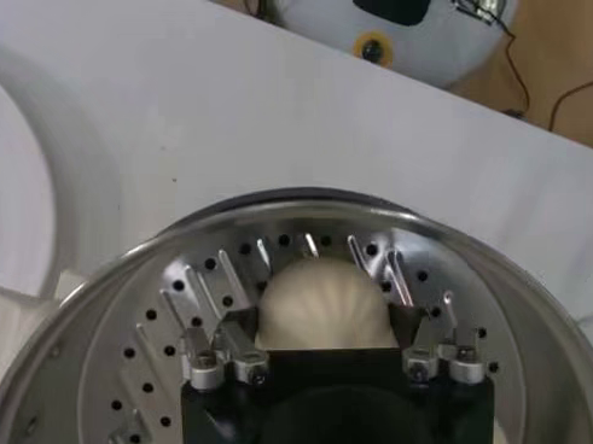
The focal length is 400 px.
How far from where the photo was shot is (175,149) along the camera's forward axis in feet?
1.247

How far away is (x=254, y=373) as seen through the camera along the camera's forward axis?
5.55 inches

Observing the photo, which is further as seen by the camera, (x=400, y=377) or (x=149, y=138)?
(x=149, y=138)

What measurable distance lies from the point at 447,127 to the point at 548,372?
9.82 inches

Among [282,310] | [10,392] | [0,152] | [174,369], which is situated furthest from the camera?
[0,152]

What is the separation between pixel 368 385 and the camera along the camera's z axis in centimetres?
13.5

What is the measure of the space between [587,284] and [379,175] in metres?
0.254

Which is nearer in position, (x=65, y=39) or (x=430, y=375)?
(x=430, y=375)

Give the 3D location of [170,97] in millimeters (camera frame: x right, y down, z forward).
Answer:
(-115, -115, 374)

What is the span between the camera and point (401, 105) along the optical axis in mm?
380

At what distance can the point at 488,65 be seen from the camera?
1049mm

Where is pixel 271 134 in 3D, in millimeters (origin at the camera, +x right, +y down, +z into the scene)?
(-23, -82, 381)

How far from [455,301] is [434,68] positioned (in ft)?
2.573

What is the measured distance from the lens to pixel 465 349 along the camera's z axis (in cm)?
14.9

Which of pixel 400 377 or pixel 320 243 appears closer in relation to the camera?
pixel 400 377

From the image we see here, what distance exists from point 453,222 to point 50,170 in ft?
1.271

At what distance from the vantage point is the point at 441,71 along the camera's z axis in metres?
0.893

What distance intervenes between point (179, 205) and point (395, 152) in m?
0.214

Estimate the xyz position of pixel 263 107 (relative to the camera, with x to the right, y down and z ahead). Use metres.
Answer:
(-0.030, -0.107, 0.378)

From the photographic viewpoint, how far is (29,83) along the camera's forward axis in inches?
14.53

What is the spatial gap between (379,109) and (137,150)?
231 mm

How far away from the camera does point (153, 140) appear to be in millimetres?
379

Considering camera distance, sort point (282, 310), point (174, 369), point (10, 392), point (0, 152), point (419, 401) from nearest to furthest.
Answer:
point (419, 401)
point (10, 392)
point (282, 310)
point (174, 369)
point (0, 152)
